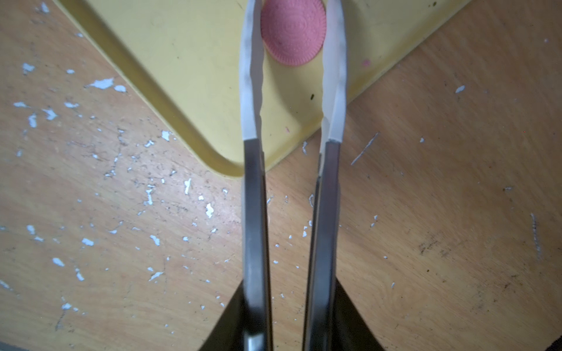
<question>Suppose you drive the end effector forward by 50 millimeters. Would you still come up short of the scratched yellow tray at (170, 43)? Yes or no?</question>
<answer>yes</answer>
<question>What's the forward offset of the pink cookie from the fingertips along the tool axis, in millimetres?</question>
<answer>90 millimeters</answer>
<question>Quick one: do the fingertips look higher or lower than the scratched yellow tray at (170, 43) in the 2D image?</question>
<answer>lower</answer>
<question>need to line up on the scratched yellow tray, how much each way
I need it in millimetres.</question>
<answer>left by 73 millimeters and up by 101 millimeters</answer>
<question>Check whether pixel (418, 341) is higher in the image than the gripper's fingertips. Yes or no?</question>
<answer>no</answer>
